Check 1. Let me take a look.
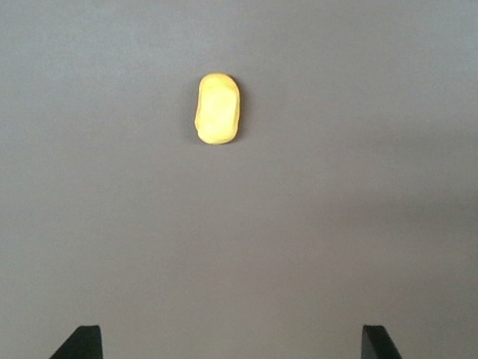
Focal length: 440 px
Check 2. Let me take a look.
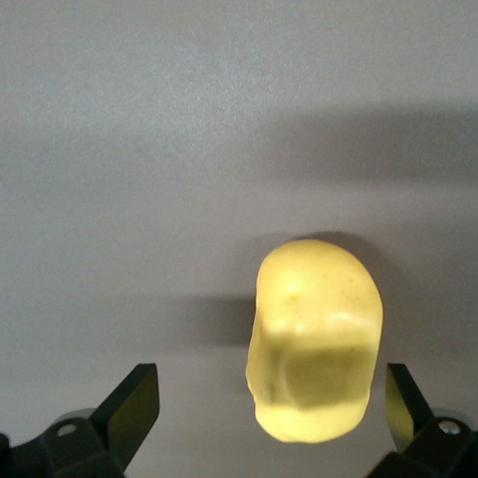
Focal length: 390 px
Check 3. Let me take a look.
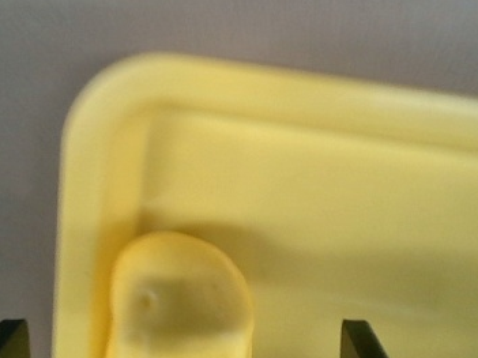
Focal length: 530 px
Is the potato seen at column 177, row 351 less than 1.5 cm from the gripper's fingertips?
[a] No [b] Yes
a

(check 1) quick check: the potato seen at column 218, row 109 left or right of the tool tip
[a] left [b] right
a

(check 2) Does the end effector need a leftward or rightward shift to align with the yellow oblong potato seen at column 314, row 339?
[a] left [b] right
b

